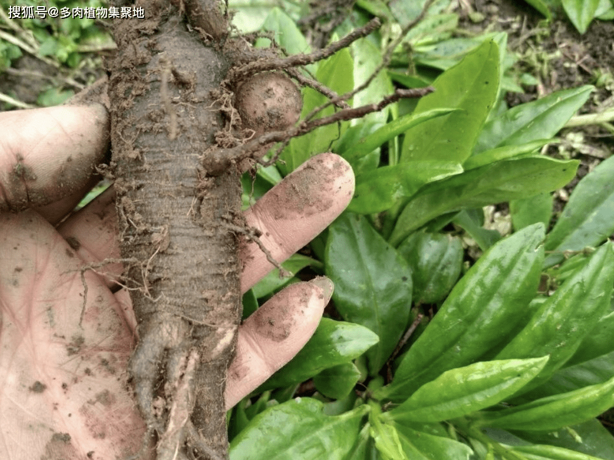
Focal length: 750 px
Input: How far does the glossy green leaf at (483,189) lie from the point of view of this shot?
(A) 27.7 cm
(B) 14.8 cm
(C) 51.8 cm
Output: A
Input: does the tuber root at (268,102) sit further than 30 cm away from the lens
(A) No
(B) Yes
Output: A
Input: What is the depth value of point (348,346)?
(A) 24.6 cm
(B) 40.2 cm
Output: A
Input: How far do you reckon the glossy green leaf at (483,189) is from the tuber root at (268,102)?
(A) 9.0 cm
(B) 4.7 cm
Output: A
